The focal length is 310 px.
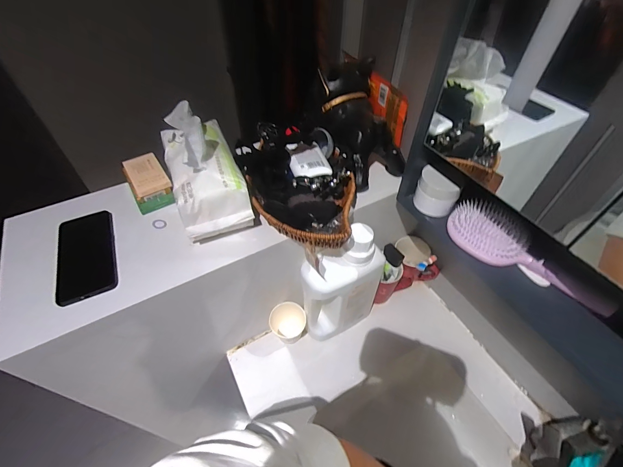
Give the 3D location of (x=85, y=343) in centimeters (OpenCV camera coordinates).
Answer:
(-34.8, 16.9, 48.0)

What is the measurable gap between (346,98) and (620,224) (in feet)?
1.80

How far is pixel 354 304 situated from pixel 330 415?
24.3 cm

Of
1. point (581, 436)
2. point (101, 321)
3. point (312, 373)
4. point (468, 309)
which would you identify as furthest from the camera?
point (468, 309)

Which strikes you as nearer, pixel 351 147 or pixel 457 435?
pixel 351 147

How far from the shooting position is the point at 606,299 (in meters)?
0.40

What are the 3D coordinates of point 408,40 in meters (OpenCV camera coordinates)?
(0.164, -0.326, 0.522)

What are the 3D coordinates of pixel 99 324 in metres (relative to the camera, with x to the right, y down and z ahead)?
(-0.309, 0.132, 0.454)

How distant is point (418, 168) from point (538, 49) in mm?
230

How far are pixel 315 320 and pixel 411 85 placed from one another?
0.51 m

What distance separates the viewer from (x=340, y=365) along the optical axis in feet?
2.25

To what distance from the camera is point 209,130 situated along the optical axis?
54.6 cm

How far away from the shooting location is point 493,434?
63.5cm

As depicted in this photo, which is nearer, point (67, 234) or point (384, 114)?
point (67, 234)

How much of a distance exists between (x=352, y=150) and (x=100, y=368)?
0.62 metres

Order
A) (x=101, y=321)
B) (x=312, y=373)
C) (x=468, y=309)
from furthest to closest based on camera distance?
(x=468, y=309), (x=312, y=373), (x=101, y=321)

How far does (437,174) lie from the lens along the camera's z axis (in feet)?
1.64

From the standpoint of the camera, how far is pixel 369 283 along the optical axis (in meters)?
0.60

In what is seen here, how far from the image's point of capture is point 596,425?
1.596ft

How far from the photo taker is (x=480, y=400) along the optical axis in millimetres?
647

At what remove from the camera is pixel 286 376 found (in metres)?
0.68

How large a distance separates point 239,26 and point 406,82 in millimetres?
1200
